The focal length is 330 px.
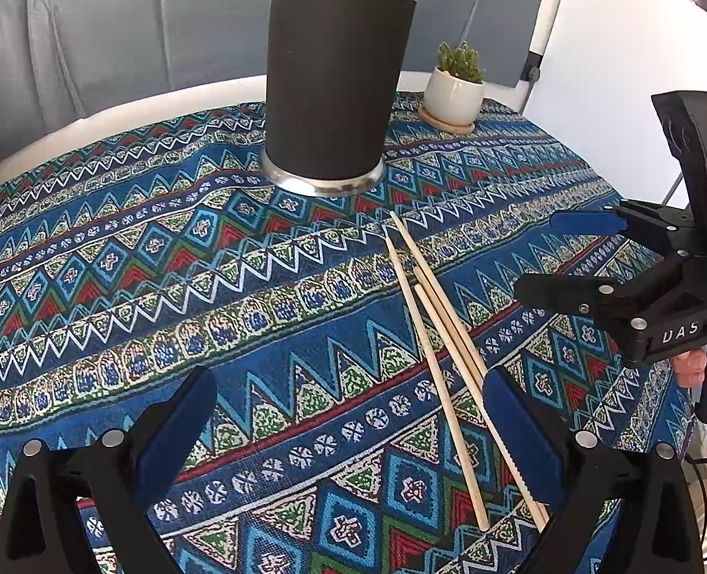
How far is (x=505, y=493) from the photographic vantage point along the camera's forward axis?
0.14 meters

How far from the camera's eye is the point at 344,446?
0.14m

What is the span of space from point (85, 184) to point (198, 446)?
27.7cm

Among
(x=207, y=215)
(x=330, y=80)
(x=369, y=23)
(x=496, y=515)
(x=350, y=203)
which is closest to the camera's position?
(x=496, y=515)

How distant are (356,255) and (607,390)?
21.1 centimetres

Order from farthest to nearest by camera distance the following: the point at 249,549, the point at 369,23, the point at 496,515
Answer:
the point at 369,23, the point at 496,515, the point at 249,549

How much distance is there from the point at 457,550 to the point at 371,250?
0.626 feet

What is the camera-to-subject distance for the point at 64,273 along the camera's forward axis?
172 mm

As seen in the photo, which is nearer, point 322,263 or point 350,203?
point 322,263

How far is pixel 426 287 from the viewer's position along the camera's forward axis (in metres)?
0.21

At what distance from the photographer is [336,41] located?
16.6 cm

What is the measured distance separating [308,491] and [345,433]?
0.03 metres

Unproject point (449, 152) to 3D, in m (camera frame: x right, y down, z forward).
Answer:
(0.112, -0.153, 0.347)

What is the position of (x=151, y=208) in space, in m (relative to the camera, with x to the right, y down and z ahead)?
(-0.160, -0.062, 0.222)

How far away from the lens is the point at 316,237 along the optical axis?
0.22m

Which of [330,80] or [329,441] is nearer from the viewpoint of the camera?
[329,441]

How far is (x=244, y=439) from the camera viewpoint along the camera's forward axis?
0.457ft

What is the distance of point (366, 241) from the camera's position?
22.9 centimetres

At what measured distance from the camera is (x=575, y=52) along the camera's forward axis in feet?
1.70

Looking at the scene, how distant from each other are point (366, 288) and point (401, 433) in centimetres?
9.1

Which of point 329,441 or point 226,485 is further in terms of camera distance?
point 329,441

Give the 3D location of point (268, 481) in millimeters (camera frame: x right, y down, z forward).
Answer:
(-38, 89, 129)

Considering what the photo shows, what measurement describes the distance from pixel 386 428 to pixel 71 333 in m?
0.20
